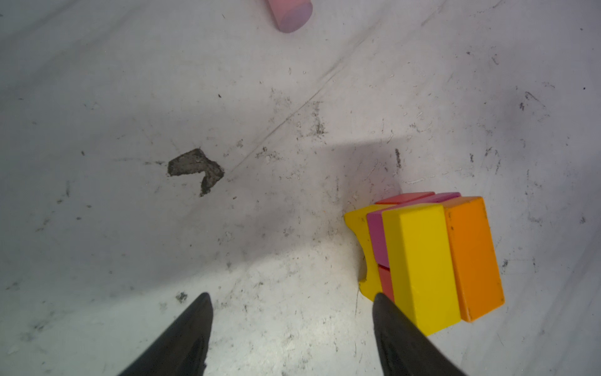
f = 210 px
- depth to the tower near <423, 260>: 11 centimetres
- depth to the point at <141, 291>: 12 centimetres
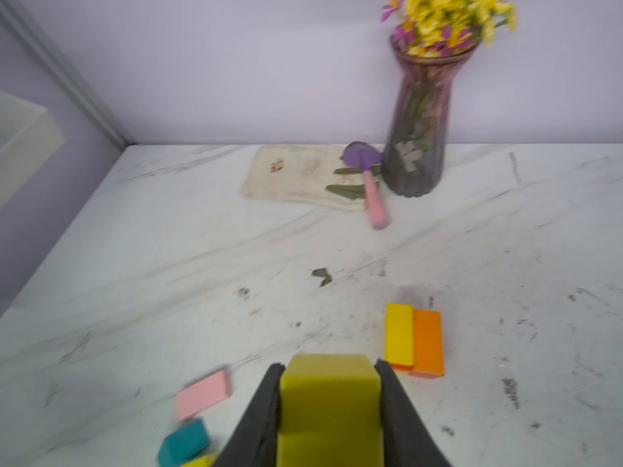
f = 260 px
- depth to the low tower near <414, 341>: 27 centimetres
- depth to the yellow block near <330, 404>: 8 centimetres
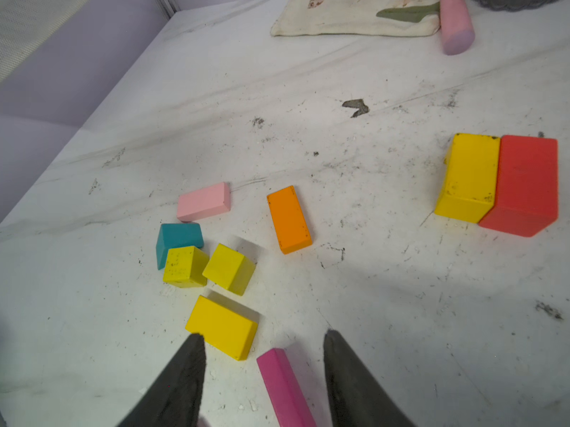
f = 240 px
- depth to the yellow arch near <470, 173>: 19 centimetres
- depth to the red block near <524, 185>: 18 centimetres
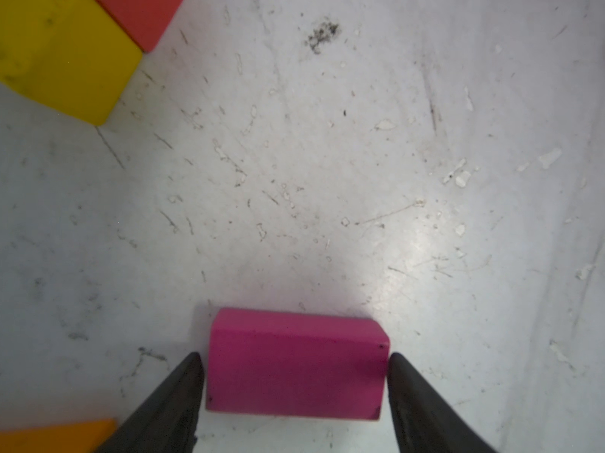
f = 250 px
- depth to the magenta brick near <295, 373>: 9 centimetres
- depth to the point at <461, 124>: 10 centimetres
